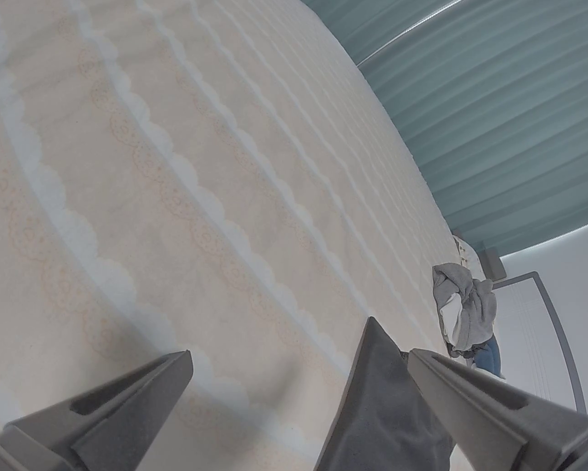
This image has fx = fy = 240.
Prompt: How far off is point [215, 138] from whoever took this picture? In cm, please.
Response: Roughly 17.7 cm.

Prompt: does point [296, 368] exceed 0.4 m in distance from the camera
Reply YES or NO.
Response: NO.

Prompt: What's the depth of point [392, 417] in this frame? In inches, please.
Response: Estimated at 7.5 in.

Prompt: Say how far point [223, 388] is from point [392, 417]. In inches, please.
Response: They're about 7.4 in apart.

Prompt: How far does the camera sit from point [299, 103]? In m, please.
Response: I'd estimate 0.313 m.

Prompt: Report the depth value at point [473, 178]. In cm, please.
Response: 131.7 cm.

